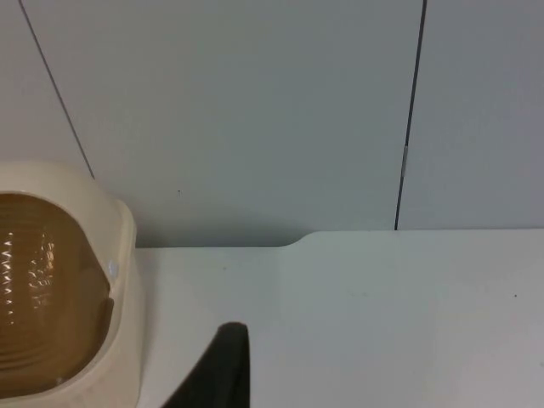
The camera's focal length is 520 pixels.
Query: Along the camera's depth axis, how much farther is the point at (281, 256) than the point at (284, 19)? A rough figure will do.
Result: Estimated 197mm.
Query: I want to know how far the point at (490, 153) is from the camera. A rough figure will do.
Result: I'd estimate 602mm.
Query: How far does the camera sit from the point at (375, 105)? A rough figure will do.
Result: It's roughly 565mm from the lens.
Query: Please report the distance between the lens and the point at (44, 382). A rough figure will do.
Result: It's 433mm away.
